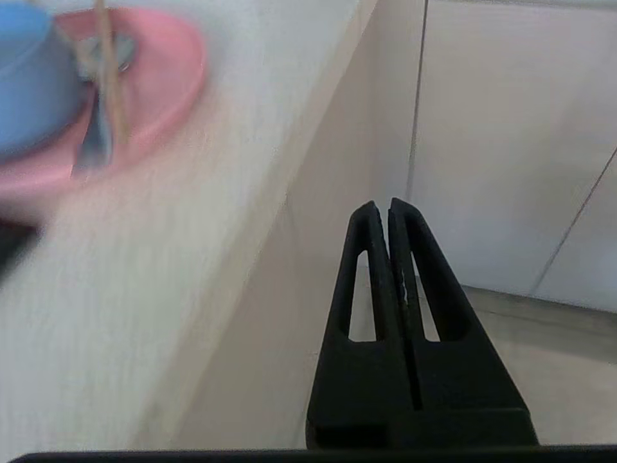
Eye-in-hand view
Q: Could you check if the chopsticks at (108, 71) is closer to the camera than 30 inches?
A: Yes
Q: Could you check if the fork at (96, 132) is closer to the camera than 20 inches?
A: Yes
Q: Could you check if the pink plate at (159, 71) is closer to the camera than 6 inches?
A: No
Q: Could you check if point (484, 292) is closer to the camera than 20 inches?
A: No
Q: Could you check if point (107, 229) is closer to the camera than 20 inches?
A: Yes
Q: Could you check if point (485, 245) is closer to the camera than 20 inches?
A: No
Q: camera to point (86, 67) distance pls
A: 12.0 inches
